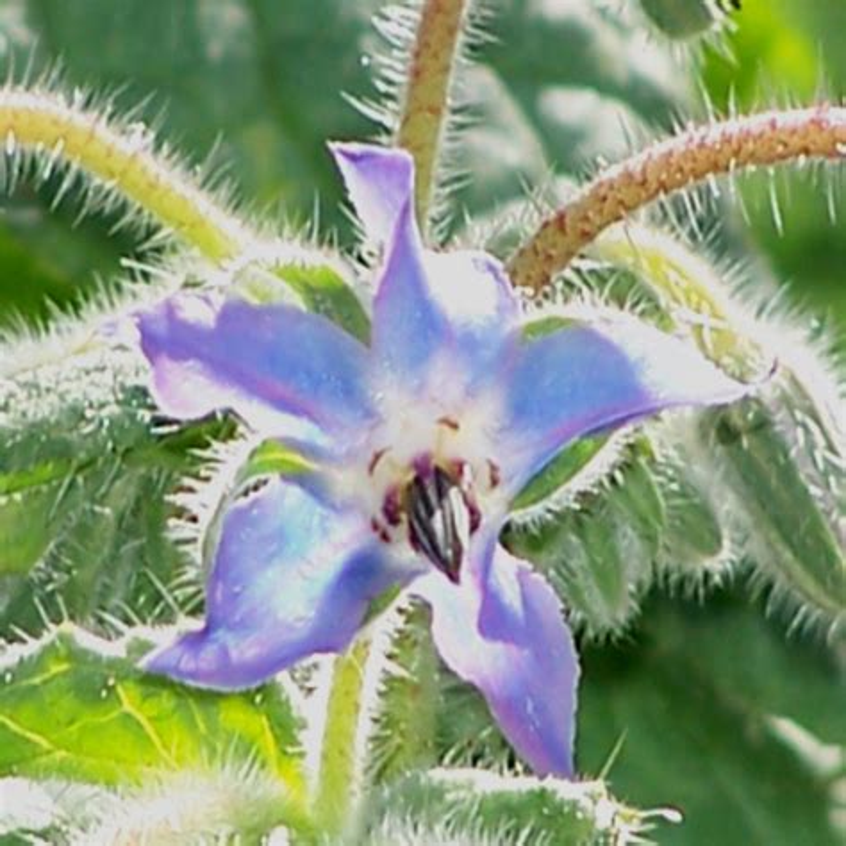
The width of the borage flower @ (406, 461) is 2.4 cm.
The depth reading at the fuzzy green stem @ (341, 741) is 20.7 cm.
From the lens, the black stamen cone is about 19.7 cm away.
